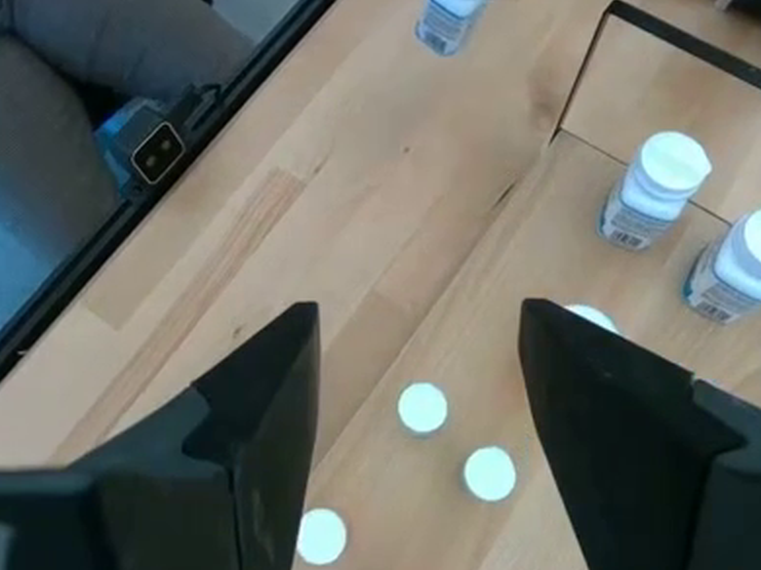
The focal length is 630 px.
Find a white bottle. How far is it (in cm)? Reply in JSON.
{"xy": [670, 168], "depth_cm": 36.4}
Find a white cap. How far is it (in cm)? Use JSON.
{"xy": [422, 403], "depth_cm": 34.5}
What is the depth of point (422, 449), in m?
0.393
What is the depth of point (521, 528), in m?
0.372
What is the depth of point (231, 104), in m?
0.557
